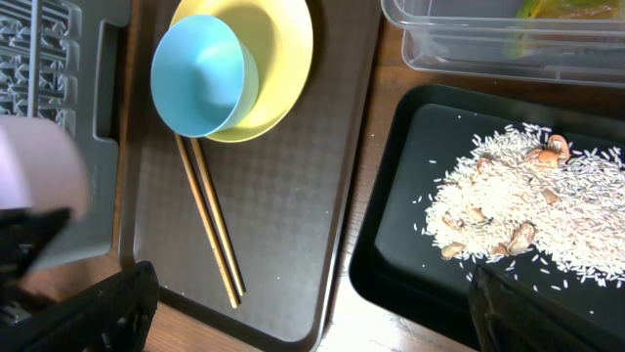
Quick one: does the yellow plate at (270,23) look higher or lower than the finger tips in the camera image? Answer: higher
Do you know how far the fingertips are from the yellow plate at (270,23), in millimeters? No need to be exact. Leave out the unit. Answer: 304
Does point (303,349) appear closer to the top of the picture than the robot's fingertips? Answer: no
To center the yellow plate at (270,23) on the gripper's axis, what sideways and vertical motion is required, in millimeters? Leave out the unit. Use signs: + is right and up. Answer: (-43, 77)
